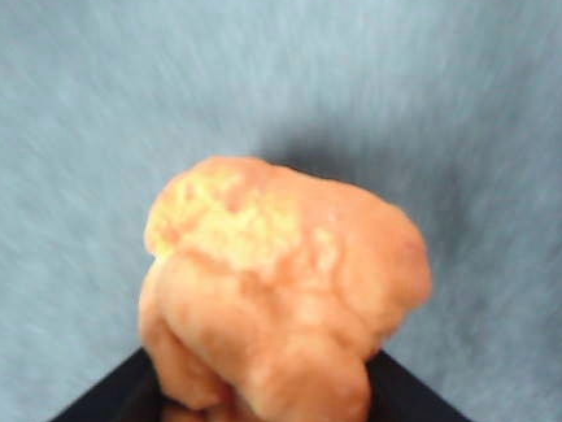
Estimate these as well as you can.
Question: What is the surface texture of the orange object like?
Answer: Lumpy and bumpy, with creases

Question: Guess how far the spot at (x=123, y=290) is from the lens.
Answer: about 15.0 centimeters

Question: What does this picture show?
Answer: A lumpy orange object sits between the dark tips of a gripper, above a blurry blue-grey surface.

Question: From this vantage point, how far off is the spot at (x=304, y=225)?
Answer: about 9.5 centimeters

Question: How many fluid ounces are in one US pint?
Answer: 16 fluid ounces

Question: what is distance of the spot at (x=486, y=52) to the camera
Answer: about 14.6 centimeters

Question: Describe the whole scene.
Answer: An irregular, lumpy orange object with a yellowish patch is at the bottom of the view, with dark gripper fingers on either side of it. Behind it is a plain blue-grey surface that looks blurry, with a dark shadow near the object. Nothing else is clearly visible.

Question: Who's farther from the camera here, the point at (x=278, y=290) or the spot at (x=541, y=96)?
Answer: the spot at (x=541, y=96)

